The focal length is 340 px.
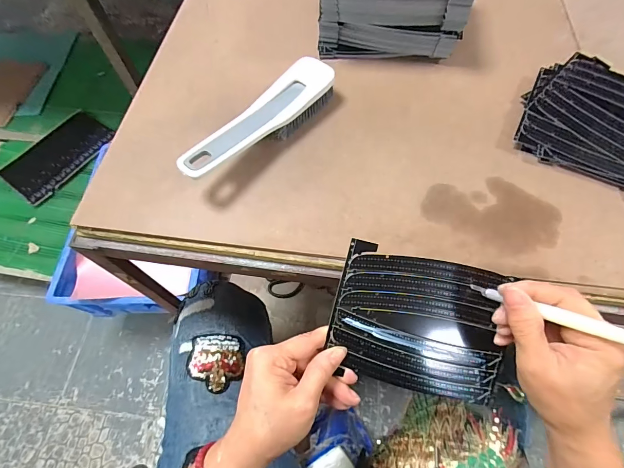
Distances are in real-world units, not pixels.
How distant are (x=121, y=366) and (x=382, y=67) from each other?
107.4cm

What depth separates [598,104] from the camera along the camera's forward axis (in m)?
0.372

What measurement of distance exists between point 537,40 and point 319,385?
19.23 inches

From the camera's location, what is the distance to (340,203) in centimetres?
33.5

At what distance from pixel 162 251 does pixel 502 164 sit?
0.350 metres

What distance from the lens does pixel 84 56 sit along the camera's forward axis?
4.690 feet

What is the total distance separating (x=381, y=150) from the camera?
36.0 centimetres

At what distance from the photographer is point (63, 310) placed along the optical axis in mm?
1090

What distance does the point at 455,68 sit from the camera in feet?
1.368

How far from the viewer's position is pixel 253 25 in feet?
1.556

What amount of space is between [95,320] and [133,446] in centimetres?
40.7

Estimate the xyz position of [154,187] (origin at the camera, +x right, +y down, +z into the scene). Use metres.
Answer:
(-0.161, -0.047, 0.353)

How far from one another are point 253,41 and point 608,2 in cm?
47.9

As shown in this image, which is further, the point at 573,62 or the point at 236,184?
the point at 573,62

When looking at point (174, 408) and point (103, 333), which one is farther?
point (103, 333)

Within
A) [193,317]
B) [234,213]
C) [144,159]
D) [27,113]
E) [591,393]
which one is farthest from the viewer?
[27,113]

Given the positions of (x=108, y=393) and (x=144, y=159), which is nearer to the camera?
(x=144, y=159)

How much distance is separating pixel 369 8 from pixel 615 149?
294 mm

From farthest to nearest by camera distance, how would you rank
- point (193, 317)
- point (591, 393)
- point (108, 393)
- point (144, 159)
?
point (108, 393), point (193, 317), point (144, 159), point (591, 393)

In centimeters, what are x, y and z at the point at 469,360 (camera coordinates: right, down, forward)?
(13.9, 11.1, 30.4)

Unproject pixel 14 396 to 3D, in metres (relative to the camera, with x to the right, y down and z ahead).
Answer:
(-0.868, 0.473, 1.006)

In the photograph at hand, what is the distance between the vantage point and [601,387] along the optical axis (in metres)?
0.220

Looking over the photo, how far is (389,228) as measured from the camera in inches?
12.63
